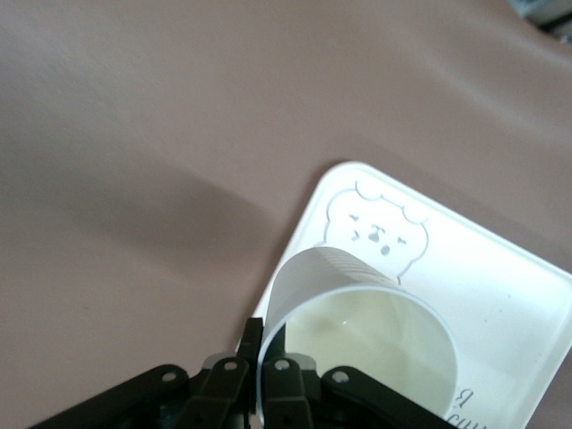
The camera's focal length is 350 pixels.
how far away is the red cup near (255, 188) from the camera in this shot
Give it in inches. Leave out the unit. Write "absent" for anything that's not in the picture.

absent

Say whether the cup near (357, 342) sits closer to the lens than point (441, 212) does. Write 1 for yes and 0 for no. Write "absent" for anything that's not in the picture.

1

